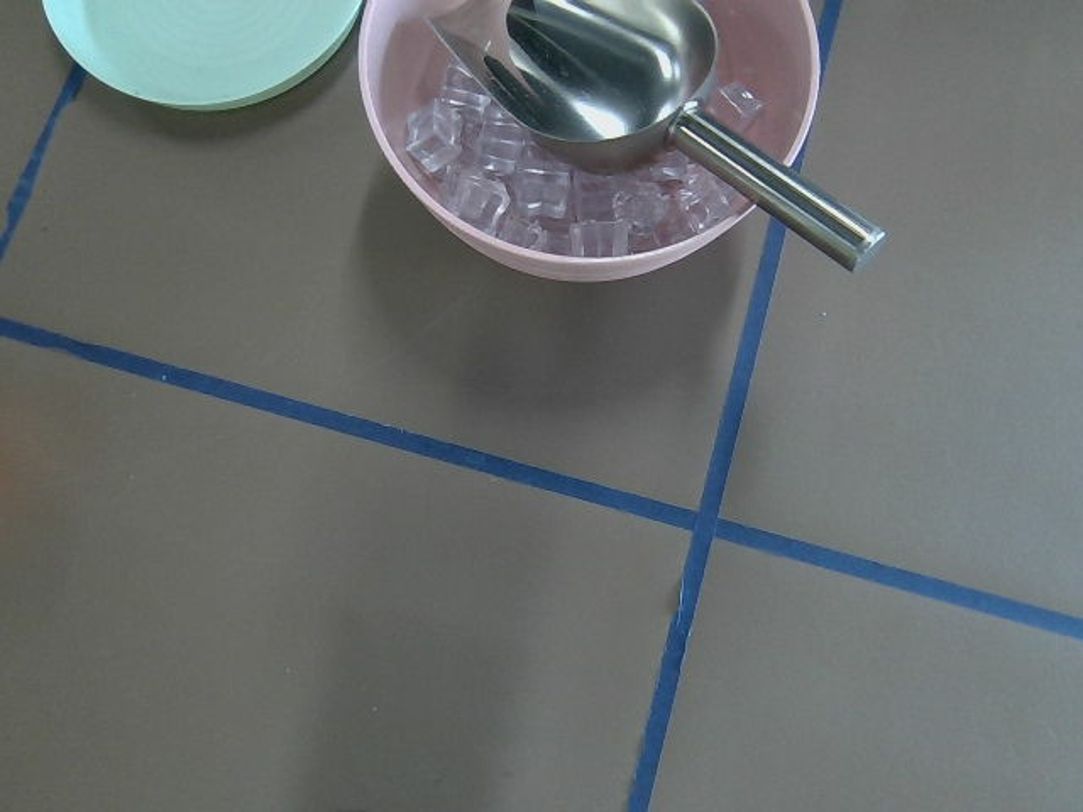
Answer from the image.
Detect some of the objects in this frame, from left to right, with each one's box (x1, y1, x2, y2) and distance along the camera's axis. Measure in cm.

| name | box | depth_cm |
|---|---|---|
| light green plate | [44, 0, 362, 110] | 44.1 |
| pink bowl | [359, 0, 819, 281] | 37.5 |
| clear ice cube | [406, 100, 462, 176] | 36.9 |
| metal ice scoop | [430, 0, 885, 271] | 34.2 |
| clear ice cube | [440, 61, 491, 122] | 38.0 |
| clear ice cube | [443, 167, 509, 235] | 37.3 |
| clear ice cube | [476, 103, 528, 174] | 38.0 |
| clear ice cube | [498, 215, 545, 250] | 37.2 |
| clear ice cube | [511, 149, 572, 218] | 37.7 |
| clear ice cube | [569, 220, 631, 257] | 36.8 |
| clear ice cube | [614, 179, 668, 233] | 37.1 |
| clear ice cube | [635, 149, 689, 183] | 37.0 |
| clear ice cube | [677, 171, 736, 233] | 36.9 |
| clear ice cube | [719, 81, 765, 129] | 38.4 |

